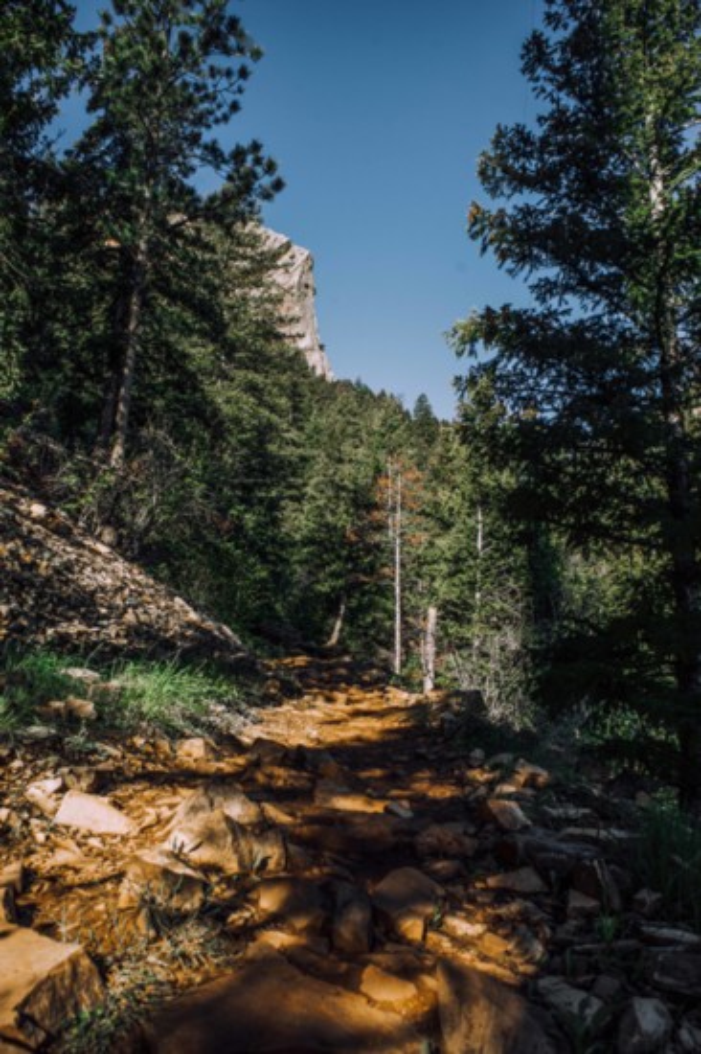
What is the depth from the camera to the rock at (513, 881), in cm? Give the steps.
Edge pixels: (486, 881), (547, 886)
Physical span across the view ~ 29.5 cm
Apparent span = sqrt((547 - 486)**2 + (886 - 881)**2) = 61 px
Focal length ~ 540 px
Distance = focal length * physical span / apparent span = 540 * 29.5 / 61 = 261.1 cm
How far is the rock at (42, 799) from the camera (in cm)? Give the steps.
Edge pixels: (51, 776), (51, 818)
Physical span across the view ~ 20.9 cm
Apparent span = 818 - 776 = 42 px
Distance = focal length * physical span / apparent span = 540 * 20.9 / 42 = 268.7 cm
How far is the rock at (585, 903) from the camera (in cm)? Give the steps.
Edge pixels: (566, 903), (600, 903)
Physical span across the view ~ 14.4 cm
Apparent span = 600 - 566 = 34 px
Distance = focal length * physical span / apparent span = 540 * 14.4 / 34 = 228.7 cm
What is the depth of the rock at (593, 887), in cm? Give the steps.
Edge pixels: (600, 858), (601, 907)
Physical span across the view ~ 21.9 cm
Apparent span = sqrt((601 - 600)**2 + (907 - 858)**2) = 49 px
Distance = focal length * physical span / apparent span = 540 * 21.9 / 49 = 241.3 cm
